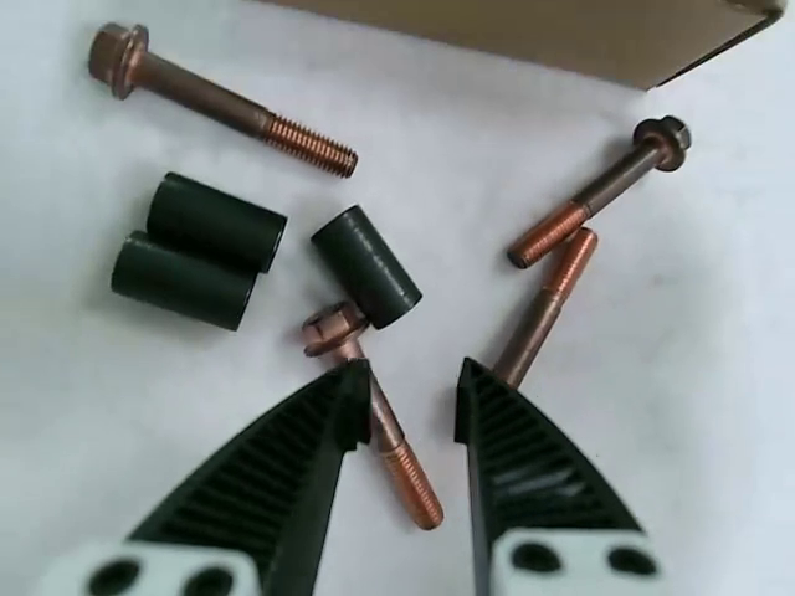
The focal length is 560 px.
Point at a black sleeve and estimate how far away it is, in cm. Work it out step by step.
Position in the image: (365, 265)
Edge pixels: (332, 219), (400, 315)
Span in pixels = sqrt((400 - 332)**2 + (315 - 219)**2) = 118 px
Real span ~ 3.4 cm
Distance from the camera = focal length * real span / span in pixels = 560 * 3.4 / 118 = 16.1 cm
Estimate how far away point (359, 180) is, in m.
0.179
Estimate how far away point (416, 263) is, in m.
0.182
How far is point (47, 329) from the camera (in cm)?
15.5
